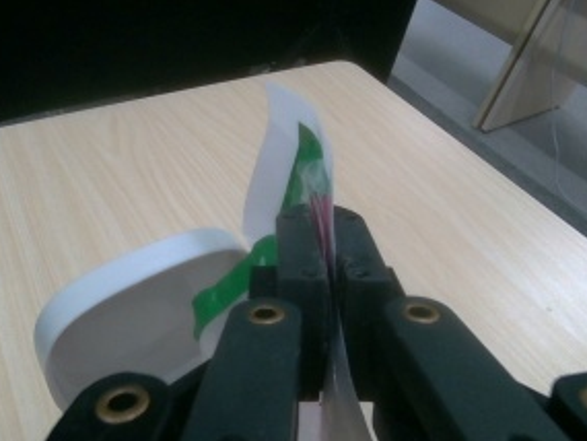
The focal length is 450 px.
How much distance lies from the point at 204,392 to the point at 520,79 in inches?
70.48

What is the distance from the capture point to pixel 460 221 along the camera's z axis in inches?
16.99

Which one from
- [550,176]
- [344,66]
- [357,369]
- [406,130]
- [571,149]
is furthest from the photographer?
[571,149]

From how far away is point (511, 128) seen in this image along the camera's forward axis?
1763mm

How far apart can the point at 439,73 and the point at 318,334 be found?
2.125m

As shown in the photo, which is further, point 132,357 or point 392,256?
point 392,256

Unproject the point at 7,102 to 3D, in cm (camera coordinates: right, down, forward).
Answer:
(-52.8, -21.9, 79.4)

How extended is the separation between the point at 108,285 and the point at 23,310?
22.7 cm

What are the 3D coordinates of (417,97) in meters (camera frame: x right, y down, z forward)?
(0.497, -0.495, 1.818)

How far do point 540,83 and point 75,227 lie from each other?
1.768 metres

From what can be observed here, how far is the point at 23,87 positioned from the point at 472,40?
2.139 metres

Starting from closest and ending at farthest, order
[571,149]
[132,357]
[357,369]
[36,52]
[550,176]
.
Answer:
1. [357,369]
2. [132,357]
3. [36,52]
4. [550,176]
5. [571,149]

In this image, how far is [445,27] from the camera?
2.337m

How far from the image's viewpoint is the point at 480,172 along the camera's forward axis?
1.613ft

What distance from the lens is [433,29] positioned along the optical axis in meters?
2.303

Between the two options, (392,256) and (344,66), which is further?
(344,66)

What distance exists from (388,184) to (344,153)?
5.7cm

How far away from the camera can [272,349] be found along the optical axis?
2.46 inches

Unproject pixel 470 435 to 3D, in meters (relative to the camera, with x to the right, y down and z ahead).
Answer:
(0.019, 0.023, 0.048)

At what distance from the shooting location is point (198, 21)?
0.953 m

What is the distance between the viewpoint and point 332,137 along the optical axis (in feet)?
1.610

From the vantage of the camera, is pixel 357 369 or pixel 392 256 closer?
pixel 357 369

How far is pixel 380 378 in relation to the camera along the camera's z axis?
0.072 meters
